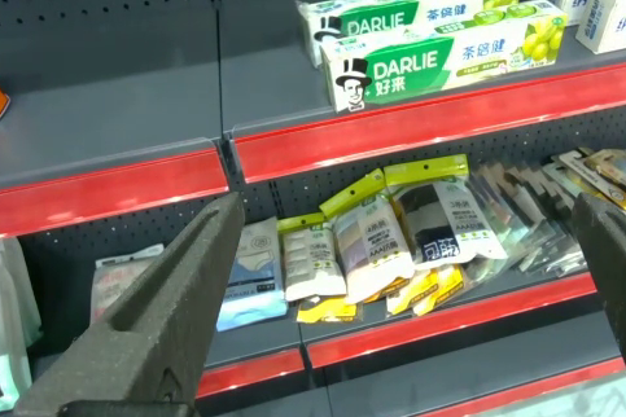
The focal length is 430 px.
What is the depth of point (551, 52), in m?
0.406
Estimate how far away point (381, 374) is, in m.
1.016
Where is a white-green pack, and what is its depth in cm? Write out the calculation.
Location: (388, 66)
Edges: (442, 25), (454, 87)
Size in pixels = √((454 - 442)² + (87 - 25)²) = 63 px
Actual size ≈ 5.4 cm
Depth = focal length × actual size / size in pixels = 430 × 5.4 / 63 = 36.9 cm
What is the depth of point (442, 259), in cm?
65.8
